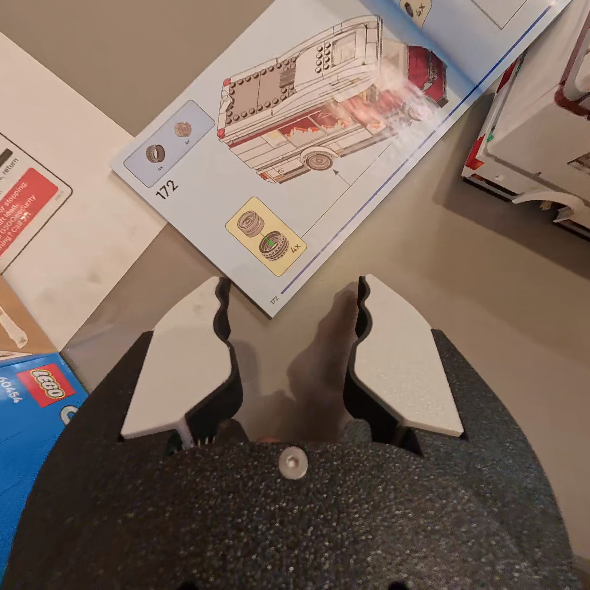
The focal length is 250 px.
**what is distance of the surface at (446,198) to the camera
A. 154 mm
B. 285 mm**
A

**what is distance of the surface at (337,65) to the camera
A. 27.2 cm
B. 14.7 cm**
B

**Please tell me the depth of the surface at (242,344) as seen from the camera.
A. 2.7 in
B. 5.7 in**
B

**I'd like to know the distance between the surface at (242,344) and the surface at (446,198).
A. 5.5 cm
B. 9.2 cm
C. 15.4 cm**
C

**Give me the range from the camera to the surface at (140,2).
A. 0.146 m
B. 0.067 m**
A

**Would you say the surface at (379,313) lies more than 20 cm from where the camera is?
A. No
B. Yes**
A

